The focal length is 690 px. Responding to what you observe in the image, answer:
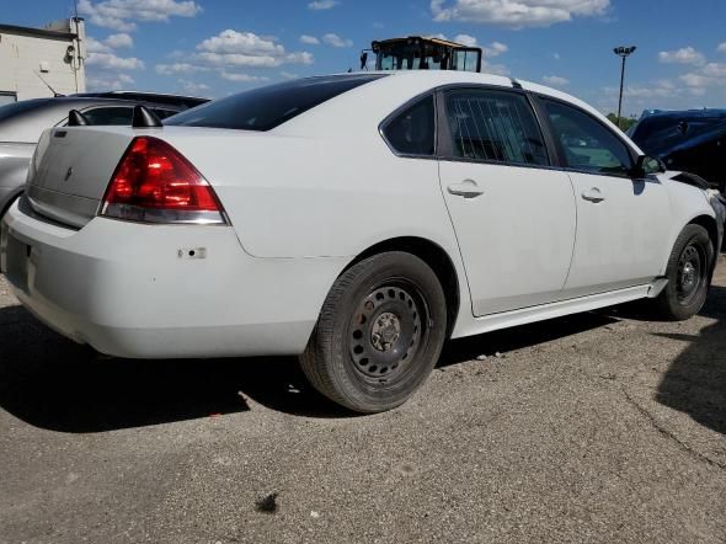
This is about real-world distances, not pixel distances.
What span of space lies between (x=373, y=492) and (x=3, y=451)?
1.53 meters

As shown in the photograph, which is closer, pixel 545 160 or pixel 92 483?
pixel 92 483

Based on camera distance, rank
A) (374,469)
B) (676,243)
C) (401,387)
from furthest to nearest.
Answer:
(676,243) > (401,387) > (374,469)

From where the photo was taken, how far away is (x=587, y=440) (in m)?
3.15

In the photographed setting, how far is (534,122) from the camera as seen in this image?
3992 mm

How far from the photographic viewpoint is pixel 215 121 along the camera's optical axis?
134 inches

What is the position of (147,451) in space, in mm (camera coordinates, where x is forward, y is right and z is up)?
(2893, -905, -750)

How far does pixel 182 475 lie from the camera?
2700 mm

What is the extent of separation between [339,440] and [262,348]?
1.82ft

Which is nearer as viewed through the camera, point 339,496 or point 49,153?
point 339,496

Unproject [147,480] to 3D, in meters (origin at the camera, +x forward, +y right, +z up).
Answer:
(2.65, -0.83, -0.80)

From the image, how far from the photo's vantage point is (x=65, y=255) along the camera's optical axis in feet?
8.71

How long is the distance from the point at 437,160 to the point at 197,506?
6.18 ft

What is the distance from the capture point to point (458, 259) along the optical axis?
3.42 meters

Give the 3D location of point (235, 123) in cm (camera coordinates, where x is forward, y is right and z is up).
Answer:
(326, -60, 70)

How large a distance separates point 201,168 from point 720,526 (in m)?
2.30

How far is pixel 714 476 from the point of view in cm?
286

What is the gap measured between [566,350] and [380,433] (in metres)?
1.84

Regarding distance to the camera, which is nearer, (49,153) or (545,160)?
(49,153)

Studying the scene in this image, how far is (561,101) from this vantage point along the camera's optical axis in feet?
13.9

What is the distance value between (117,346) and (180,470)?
0.56m

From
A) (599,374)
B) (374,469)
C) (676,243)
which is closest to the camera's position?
(374,469)

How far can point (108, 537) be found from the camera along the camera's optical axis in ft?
7.49
